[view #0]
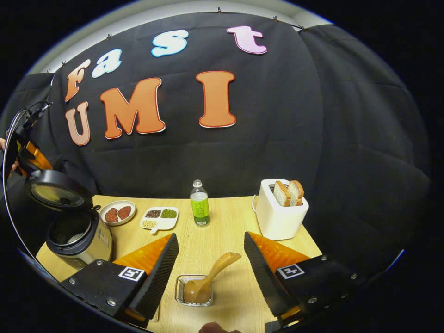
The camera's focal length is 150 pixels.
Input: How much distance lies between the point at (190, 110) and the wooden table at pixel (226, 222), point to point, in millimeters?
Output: 532 millimetres
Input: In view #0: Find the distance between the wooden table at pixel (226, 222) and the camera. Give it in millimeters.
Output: 530 millimetres
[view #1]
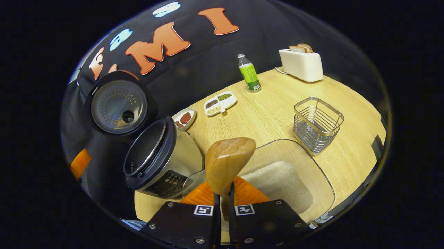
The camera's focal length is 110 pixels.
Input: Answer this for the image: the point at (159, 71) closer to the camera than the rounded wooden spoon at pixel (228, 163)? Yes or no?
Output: no
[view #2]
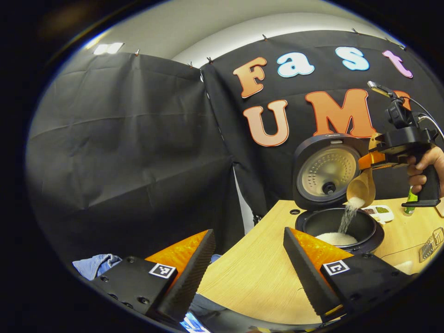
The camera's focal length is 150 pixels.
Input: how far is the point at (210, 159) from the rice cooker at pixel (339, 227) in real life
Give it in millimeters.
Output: 842 millimetres
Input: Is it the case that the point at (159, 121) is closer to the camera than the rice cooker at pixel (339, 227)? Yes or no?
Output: no
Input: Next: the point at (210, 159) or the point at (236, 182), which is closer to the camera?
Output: the point at (210, 159)
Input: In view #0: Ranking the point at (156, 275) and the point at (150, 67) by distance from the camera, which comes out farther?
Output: the point at (150, 67)
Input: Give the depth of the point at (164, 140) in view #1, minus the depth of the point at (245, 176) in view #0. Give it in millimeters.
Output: -516 millimetres
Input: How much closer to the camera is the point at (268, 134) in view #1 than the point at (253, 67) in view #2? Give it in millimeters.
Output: 517 millimetres
